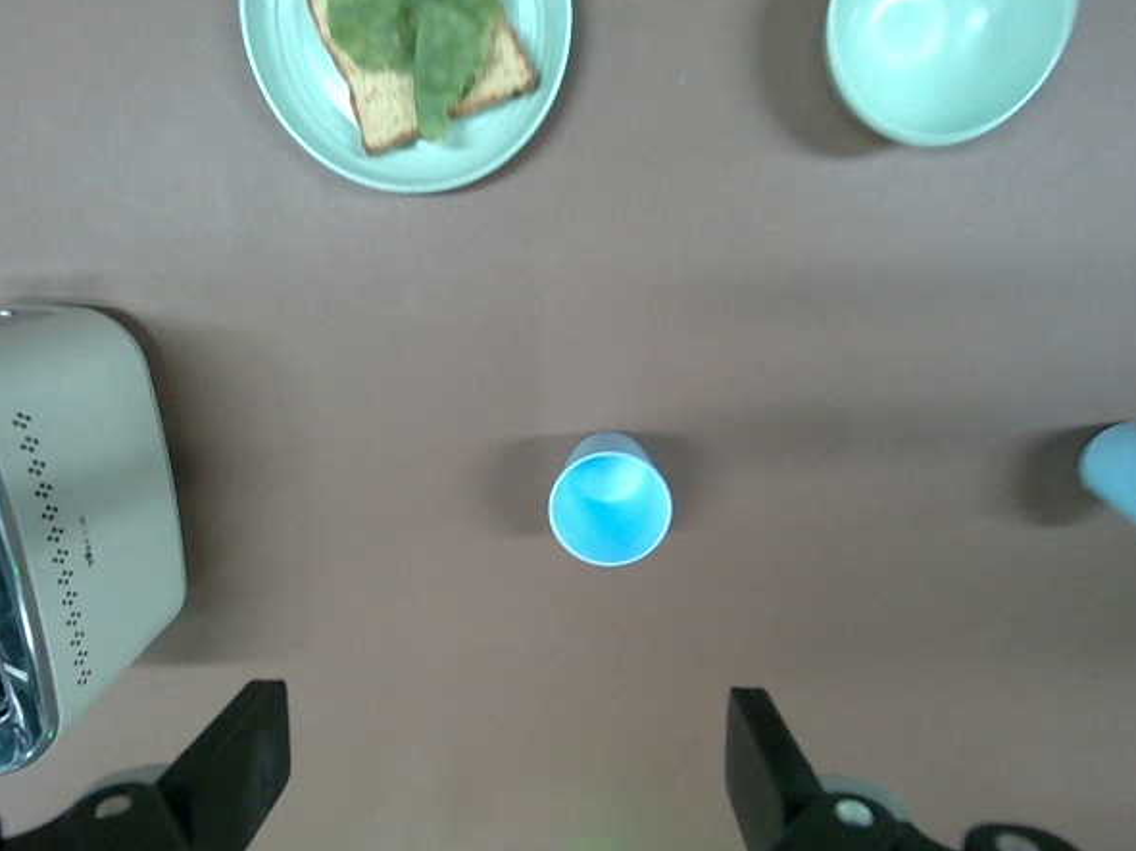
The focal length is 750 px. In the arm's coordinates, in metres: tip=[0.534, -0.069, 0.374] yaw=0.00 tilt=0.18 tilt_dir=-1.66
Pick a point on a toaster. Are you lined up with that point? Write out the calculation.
Toaster: pixel (60, 577)
Going straight down, the gripper lands at: (549, 393)
Gap right in the picture ≈ -0.275 m
Gap up in the picture ≈ -0.073 m
Picture right, in the arm's axes = (cos(yaw), sin(yaw)) = (cos(0.00), sin(0.00)) = (1.000, 0.000)
Picture up, in the arm's axes = (-sin(yaw), cos(yaw)) = (0.000, 1.000)
Move = gap right * picture right + gap up * picture up = -0.275 * (1.000, 0.000) + (-0.073) * (0.000, 1.000) = (-0.275, -0.073) m
New position = tip + move = (0.534, -0.069) + (-0.275, -0.073) = (0.259, -0.142) m
Length of the move = sqrt((-0.275)^2 + (-0.073)^2) = 0.285 m
Lined up (within 0.02 m)? 0.285 >= 0.02, so no
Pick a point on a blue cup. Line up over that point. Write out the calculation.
Blue cup: pixel (612, 504)
Going straight down, the gripper lands at: (549, 393)
Gap right in the picture ≈ 0.045 m
Gap up in the picture ≈ -0.081 m
Picture right, in the arm's axes = (cos(yaw), sin(yaw)) = (cos(0.00), sin(0.00)) = (1.000, 0.000)
Picture up, in the arm's axes = (-sin(yaw), cos(yaw)) = (0.000, 1.000)
Move = gap right * picture right + gap up * picture up = 0.045 * (1.000, 0.000) + (-0.081) * (0.000, 1.000) = (0.045, -0.081) m
New position = tip + move = (0.534, -0.069) + (0.045, -0.081) = (0.579, -0.150) m
Length of the move = sqrt(0.045^2 + (-0.081)^2) = 0.093 m
Lined up before moving (within 0.02 m)? 0.093 >= 0.02, so no
